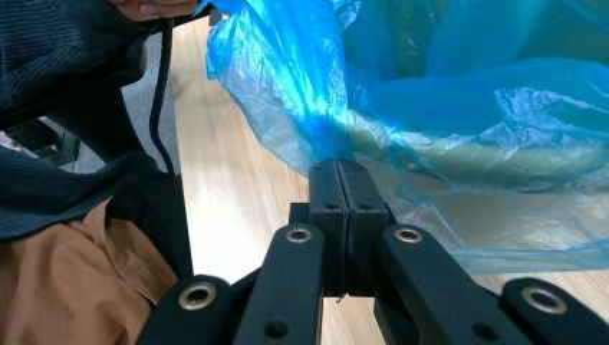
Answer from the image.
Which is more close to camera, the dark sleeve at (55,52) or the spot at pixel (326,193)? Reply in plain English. The nearer to the camera, of the dark sleeve at (55,52) and the spot at pixel (326,193), is the spot at pixel (326,193).
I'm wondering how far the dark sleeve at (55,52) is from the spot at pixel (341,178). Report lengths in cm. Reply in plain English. The spot at pixel (341,178) and the dark sleeve at (55,52) are 35.6 cm apart.
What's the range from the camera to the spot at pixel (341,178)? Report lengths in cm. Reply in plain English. The distance between the lens and the spot at pixel (341,178) is 9.9 cm.
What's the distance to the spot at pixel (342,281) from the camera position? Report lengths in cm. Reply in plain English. The range from the camera to the spot at pixel (342,281) is 8.4 cm.
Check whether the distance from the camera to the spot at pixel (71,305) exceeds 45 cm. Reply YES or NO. NO.
